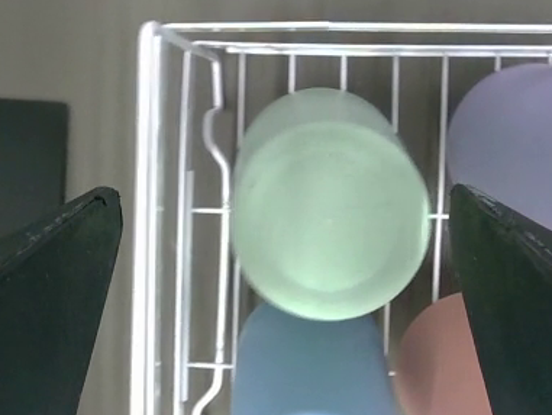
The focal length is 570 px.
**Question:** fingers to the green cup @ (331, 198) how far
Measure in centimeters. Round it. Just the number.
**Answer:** 2

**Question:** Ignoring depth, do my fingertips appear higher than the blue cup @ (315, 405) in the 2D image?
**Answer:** yes

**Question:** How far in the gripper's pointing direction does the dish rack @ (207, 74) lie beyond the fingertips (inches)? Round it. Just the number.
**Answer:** 6

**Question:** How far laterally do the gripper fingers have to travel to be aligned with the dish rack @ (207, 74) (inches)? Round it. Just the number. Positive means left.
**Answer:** 2

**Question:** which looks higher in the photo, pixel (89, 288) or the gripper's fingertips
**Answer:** the gripper's fingertips

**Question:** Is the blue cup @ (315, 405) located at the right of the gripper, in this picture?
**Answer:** yes

